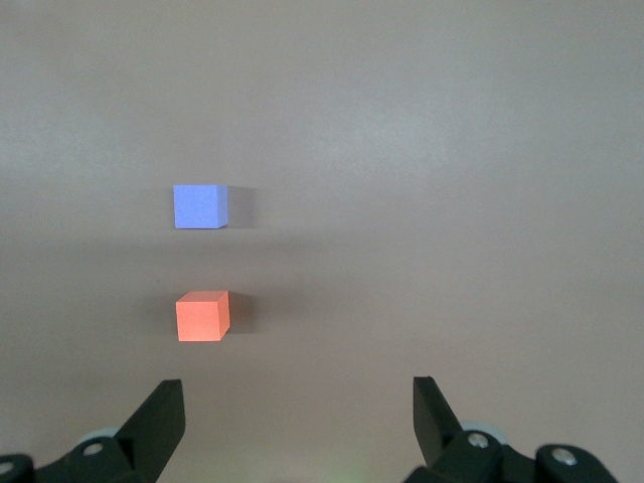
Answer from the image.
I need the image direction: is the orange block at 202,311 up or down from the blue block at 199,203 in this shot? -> down
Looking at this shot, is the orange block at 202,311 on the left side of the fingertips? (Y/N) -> Y
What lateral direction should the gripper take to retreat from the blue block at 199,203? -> right
